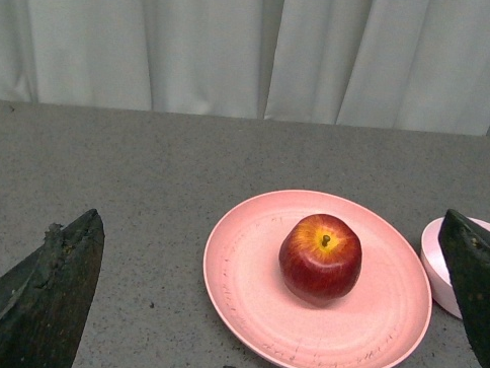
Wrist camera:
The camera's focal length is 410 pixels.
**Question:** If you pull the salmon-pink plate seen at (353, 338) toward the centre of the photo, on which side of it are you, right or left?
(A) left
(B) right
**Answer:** A

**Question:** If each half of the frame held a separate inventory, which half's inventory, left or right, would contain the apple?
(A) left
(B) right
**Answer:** B

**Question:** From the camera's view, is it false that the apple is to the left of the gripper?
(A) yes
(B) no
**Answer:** A

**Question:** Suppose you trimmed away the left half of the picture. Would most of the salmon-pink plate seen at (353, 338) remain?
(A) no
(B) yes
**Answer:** B

